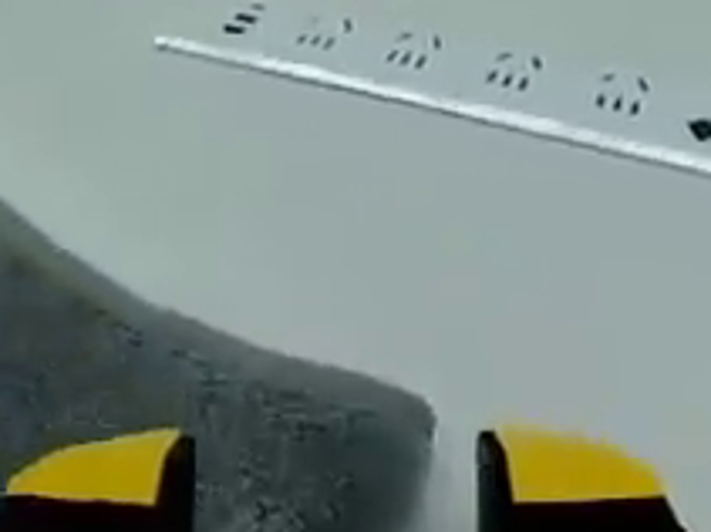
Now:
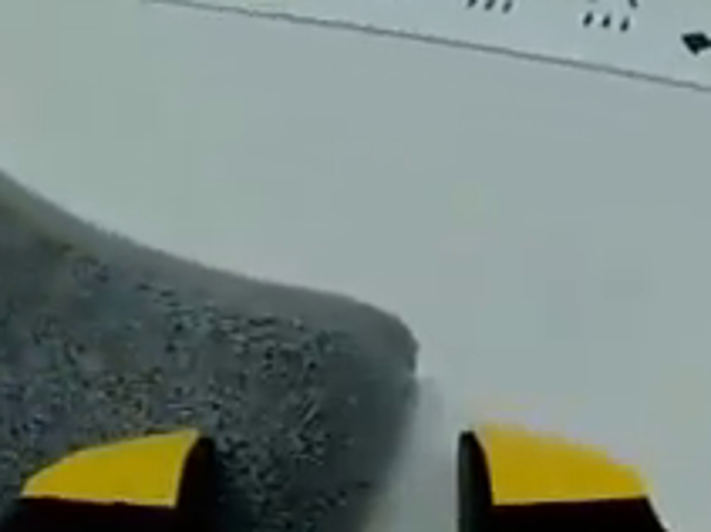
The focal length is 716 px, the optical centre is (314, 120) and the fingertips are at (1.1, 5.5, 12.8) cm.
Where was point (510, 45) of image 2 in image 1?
[523, 123]
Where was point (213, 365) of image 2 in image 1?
[246, 434]
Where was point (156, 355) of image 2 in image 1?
[190, 419]
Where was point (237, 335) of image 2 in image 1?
[269, 407]
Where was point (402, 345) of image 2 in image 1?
[423, 420]
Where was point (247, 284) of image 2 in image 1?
[277, 358]
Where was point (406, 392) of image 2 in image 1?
[424, 463]
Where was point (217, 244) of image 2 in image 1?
[248, 317]
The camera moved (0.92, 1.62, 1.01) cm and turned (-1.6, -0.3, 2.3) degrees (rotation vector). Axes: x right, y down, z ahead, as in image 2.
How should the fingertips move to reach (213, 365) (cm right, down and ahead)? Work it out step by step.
Match in image 1: (246, 434)
Lens distortion: large, but it has little effect on this depth
Without the rotation = (246, 434) rotated by (1.6, 0.3, -2.3) degrees = (263, 413)
Shift in x = 263 - 213 = 50 px
Pixels from centre = 263 - 314 = -51 px
Depth = (focal length · move right - pixels from centre · move ahead) / shift = (716 · 0.92 - (-51) · 1.01) / 50 = (658.72 - (-51.51)) / 50 = 710.23 / 50 = 14.2 cm
Right of the camera ≈ -2.1 cm
Down from the camera ≈ 5.1 cm
From the fingertips = (right, down, depth) - fingertips = (-2.1, 5.1, 14.2) - (1.1, 5.5, 12.8) = (-3.2, -0.4, 1.4) cm
Would the fingertips close on that exact spot? maybe
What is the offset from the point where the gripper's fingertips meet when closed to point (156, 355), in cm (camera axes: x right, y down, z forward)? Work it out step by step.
Match in image 1: (190, 419)
Lens distortion: large, but it has little effect on this depth
Without the rotation = (190, 419) rotated by (1.6, 0.3, -2.3) degrees = (207, 400)
Shift in x = 207 - 156 = 51 px
Pixels from centre = 207 - 314 = -107 px
Depth = (focal length · move right - pixels from centre · move ahead) / shift = (716 · 0.92 - (-107) · 1.01) / 51 = (658.72 - (-108.07)) / 51 = 766.79 / 51 = 15.0 cm
Right of the camera ≈ -3.5 cm
Down from the camera ≈ 5.2 cm
From the fingertips = (right, down, depth) - fingertips = (-3.5, 5.2, 15.0) - (1.1, 5.5, 12.8) = (-4.6, -0.3, 2.2) cm
Would the fingertips close on that exact spot? no
